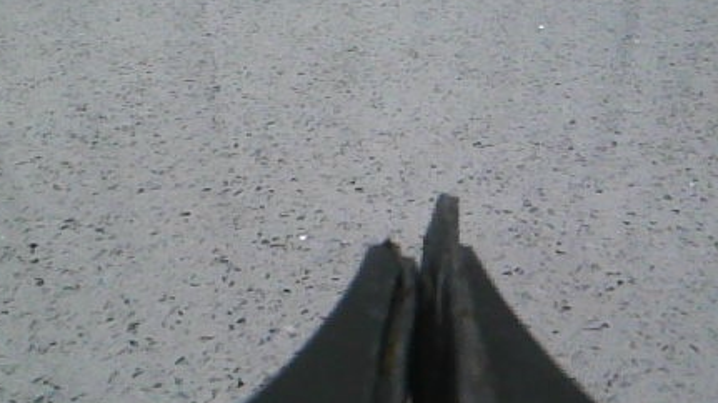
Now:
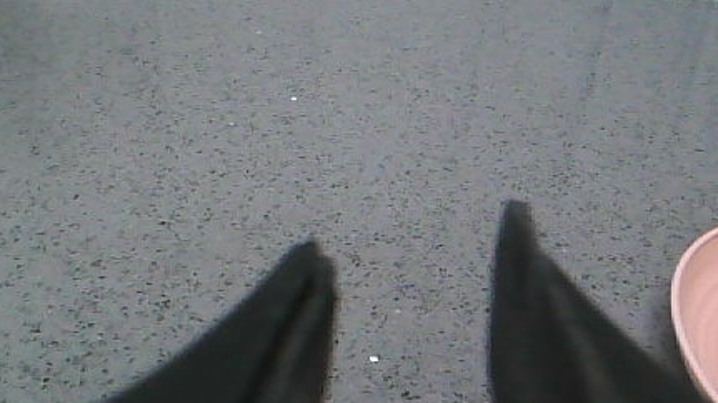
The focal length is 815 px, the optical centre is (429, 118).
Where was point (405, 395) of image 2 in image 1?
[477, 137]
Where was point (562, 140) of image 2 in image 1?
out of view
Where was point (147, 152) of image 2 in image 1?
out of view
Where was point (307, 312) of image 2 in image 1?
on the gripper
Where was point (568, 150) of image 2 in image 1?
out of view
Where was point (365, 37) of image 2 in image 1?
out of view
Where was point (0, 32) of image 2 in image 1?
out of view
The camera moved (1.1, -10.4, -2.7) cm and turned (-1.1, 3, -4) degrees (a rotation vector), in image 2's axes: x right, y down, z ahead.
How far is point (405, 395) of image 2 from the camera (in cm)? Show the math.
Same point in image 1: (477, 137)
Lens distortion: small
Corrected for the turn = (477, 137) rotated by (1.1, -3, 4) degrees = (433, 123)
Parallax in y = 123 - 395 = -272 px
Pixels from centre = 123 - 118 = 5 px
Depth = (focal length × move down - pixels from centre × move ahead) / parallax = (815 × (-10.4) - 5 × (-2.7)) / (-272) = (-8476 - (-13.5)) / (-272) = -8462.5 / (-272) = 31.1 cm
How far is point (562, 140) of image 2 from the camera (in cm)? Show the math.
Same point in image 1: out of view, so can't triangulate
Depth by eye ≈ 50.1 cm
